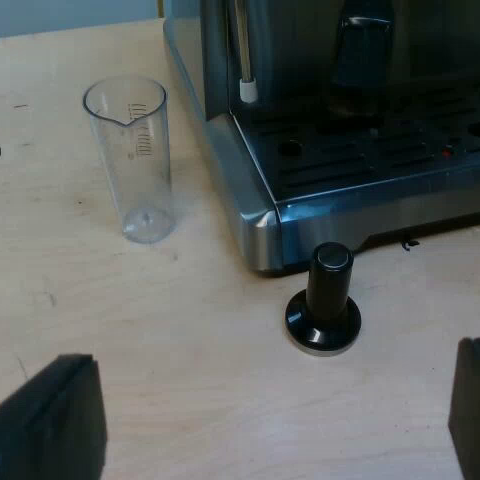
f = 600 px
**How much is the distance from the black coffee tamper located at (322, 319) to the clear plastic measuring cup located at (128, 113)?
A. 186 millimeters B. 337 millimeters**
A.

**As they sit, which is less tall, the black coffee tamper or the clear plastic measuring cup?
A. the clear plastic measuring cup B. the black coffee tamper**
B.

